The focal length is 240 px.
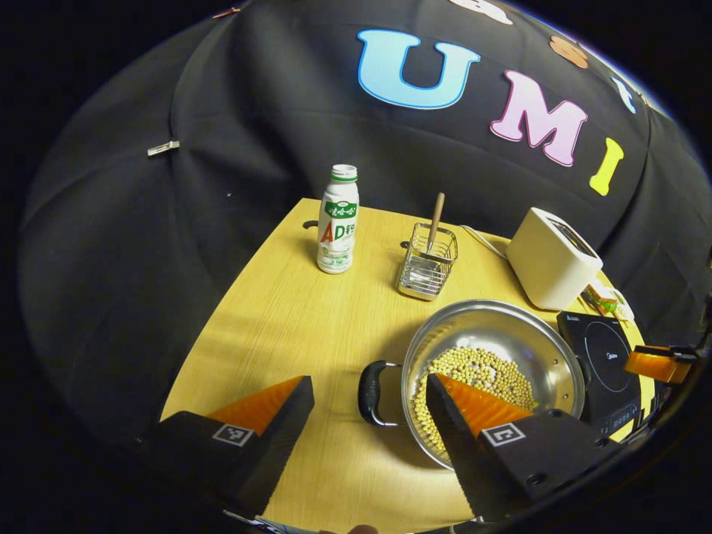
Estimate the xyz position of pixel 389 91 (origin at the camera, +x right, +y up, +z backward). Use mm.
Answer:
(71, 483, -420)

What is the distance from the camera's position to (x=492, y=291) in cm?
41.7

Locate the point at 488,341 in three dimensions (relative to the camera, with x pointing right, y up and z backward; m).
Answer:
(0.196, -0.126, -0.297)

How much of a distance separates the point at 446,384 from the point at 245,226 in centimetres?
72.3

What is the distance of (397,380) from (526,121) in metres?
0.77

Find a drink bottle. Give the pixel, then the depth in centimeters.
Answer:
(337, 222), 34.3 centimeters

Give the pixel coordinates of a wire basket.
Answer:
(426,263)

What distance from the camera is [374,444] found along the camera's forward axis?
7.28 inches

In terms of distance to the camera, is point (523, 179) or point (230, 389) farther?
point (523, 179)

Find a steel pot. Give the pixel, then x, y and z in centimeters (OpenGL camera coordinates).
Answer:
[526, 330], at (25.2, -10.7, -27.5)

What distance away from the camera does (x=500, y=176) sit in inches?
21.19

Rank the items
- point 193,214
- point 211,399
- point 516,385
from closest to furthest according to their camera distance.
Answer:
point 211,399
point 516,385
point 193,214

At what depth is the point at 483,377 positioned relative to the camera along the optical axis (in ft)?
0.85

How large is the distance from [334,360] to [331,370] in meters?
0.02

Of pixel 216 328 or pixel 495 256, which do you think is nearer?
pixel 216 328

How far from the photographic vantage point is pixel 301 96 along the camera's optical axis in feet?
1.39

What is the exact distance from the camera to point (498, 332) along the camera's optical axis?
11.66 inches

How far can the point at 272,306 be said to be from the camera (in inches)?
12.83

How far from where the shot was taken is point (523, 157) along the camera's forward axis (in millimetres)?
480

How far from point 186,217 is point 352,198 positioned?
61.6 cm
